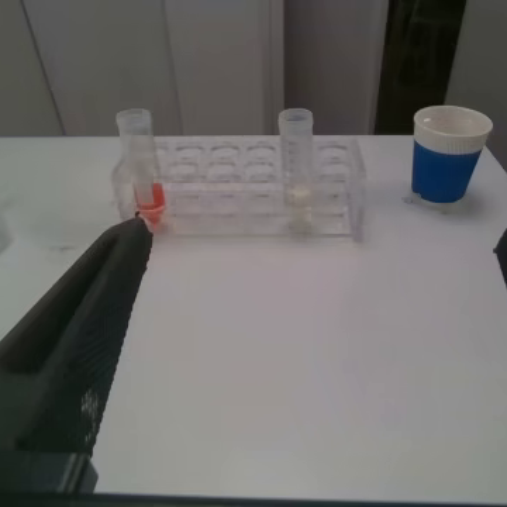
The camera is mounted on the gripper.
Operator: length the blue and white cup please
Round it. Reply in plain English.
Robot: Roughly 10 cm at its longest.
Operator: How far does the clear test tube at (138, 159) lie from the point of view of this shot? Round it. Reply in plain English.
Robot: About 42 cm from the camera.
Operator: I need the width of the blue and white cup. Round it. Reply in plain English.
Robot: Looks like 6 cm.
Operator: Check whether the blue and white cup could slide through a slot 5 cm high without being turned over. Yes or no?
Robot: No.
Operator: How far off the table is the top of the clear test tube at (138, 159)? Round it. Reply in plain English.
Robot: Its top is 12 cm up.
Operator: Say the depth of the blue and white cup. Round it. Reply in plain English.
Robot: Depth: 45 cm.
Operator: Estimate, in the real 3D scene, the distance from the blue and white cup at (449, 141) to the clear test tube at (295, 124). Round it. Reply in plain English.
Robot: Looks like 16 cm.
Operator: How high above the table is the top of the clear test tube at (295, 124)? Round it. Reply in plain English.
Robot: Its top is 12 cm up.
